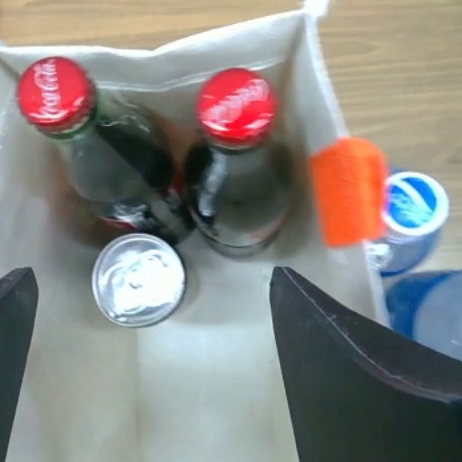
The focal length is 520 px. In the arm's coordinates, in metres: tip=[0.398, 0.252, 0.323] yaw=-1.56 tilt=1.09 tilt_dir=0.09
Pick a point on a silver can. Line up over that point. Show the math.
Silver can: pixel (137, 272)
Spot straight below the gripper: (218, 310)
Offset right in the image ≈ -0.038 m
Offset up in the image ≈ 0.018 m
Image right, in the arm's axes = (cos(yaw), sin(yaw)) = (cos(-1.56), sin(-1.56)) = (0.011, -1.000)
Image up, in the arm's axes = (-sin(yaw), cos(yaw)) = (1.000, 0.011)
Move = offset right × image right + offset up × image up = -0.038 × (0.011, -1.000) + 0.018 × (1.000, 0.011) = (0.018, 0.038) m
Target = tip + move = (0.398, 0.252) + (0.018, 0.038) = (0.416, 0.290) m
Distance to move = √(0.018² + 0.038²) = 0.042 m
Lined up already (within 0.02 m)? 0.042 ≥ 0.02, so no
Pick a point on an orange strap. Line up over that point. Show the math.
Orange strap: pixel (349, 170)
Spot straight below the gripper: (218, 310)
Offset right in the image ≈ 0.065 m
Offset up in the image ≈ 0.042 m
Image right, in the arm's axes = (cos(yaw), sin(yaw)) = (cos(-1.56), sin(-1.56)) = (0.011, -1.000)
Image up, in the arm's axes = (-sin(yaw), cos(yaw)) = (1.000, 0.011)
Move = offset right × image right + offset up × image up = 0.065 × (0.011, -1.000) + 0.042 × (1.000, 0.011) = (0.043, -0.065) m
Target = tip + move = (0.398, 0.252) + (0.043, -0.065) = (0.441, 0.187) m
Distance to move = √(0.043² + (-0.065)²) = 0.078 m
Lined up already (within 0.02 m)? 0.078 ≥ 0.02, so no
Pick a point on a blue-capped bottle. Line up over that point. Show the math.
Blue-capped bottle: pixel (417, 199)
Spot straight below the gripper: (218, 310)
Offset right in the image ≈ 0.104 m
Offset up in the image ≈ 0.042 m
Image right, in the arm's axes = (cos(yaw), sin(yaw)) = (cos(-1.56), sin(-1.56)) = (0.011, -1.000)
Image up, in the arm's axes = (-sin(yaw), cos(yaw)) = (1.000, 0.011)
Move = offset right × image right + offset up × image up = 0.104 × (0.011, -1.000) + 0.042 × (1.000, 0.011) = (0.043, -0.104) m
Target = tip + move = (0.398, 0.252) + (0.043, -0.104) = (0.441, 0.148) m
Distance to move = √(0.043² + (-0.104)²) = 0.113 m
Lined up already (within 0.02 m)? 0.113 ≥ 0.02, so no
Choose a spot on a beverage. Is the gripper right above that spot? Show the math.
Beverage: pixel (120, 163)
Spot straight below the gripper: (218, 310)
Offset right in the image ≈ -0.031 m
Offset up in the image ≈ 0.063 m
Image right, in the arm's axes = (cos(yaw), sin(yaw)) = (cos(-1.56), sin(-1.56)) = (0.011, -1.000)
Image up, in the arm's axes = (-sin(yaw), cos(yaw)) = (1.000, 0.011)
Move = offset right × image right + offset up × image up = -0.031 × (0.011, -1.000) + 0.063 × (1.000, 0.011) = (0.063, 0.032) m
Target = tip + move = (0.398, 0.252) + (0.063, 0.032) = (0.461, 0.284) m
Distance to move = √(0.063² + 0.032²) = 0.071 m
Lined up (within 0.02 m)? 0.071 ≥ 0.02, so no
